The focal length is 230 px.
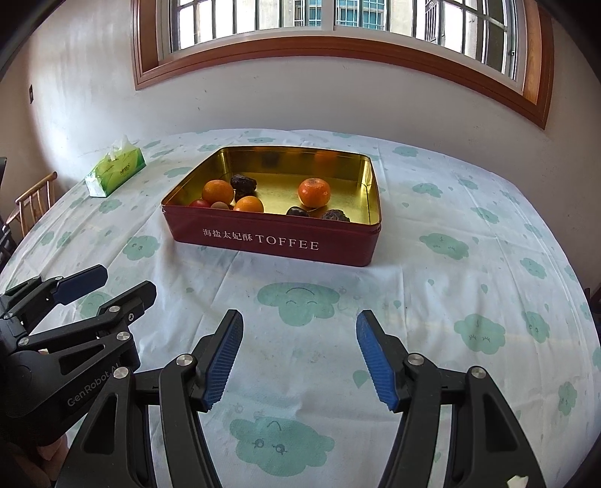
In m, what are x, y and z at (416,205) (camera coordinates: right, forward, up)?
(0.172, 0.307, 0.073)

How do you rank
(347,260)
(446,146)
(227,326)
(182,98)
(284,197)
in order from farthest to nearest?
(182,98)
(446,146)
(284,197)
(347,260)
(227,326)

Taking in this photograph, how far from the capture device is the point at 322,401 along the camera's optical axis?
5.43 inches

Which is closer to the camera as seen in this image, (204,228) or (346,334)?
(346,334)

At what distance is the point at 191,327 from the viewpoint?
0.575 ft

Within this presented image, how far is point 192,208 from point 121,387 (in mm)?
192

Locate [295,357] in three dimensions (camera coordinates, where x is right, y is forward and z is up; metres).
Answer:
(-0.003, 0.162, -0.077)

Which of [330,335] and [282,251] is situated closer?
[330,335]

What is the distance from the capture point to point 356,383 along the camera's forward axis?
0.146 metres

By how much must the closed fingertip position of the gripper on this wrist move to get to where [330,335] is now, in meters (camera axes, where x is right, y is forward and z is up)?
(0.024, 0.046, -0.028)

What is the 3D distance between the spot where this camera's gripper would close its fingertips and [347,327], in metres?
0.067

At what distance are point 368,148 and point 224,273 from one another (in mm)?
428

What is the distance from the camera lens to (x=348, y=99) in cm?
54.9

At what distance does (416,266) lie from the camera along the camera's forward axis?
0.738 feet

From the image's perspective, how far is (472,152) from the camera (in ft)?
1.729

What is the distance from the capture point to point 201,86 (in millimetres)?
591

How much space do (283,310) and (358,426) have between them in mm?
113

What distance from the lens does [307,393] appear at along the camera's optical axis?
0.468ft

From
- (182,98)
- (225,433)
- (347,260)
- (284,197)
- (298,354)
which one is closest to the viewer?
(225,433)

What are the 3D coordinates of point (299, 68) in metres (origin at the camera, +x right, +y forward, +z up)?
(-0.001, 0.513, 0.541)

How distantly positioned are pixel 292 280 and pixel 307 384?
97mm

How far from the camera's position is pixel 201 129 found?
0.711 meters

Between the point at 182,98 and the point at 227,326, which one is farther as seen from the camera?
the point at 182,98

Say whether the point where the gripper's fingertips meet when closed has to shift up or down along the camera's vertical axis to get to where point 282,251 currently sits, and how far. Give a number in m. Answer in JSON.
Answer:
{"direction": "up", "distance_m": 0.040}

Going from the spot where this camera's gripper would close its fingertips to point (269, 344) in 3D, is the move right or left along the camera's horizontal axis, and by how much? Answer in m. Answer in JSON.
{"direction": "left", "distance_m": 0.024}

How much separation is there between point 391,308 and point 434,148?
629 mm

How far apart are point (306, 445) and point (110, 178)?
0.537 m
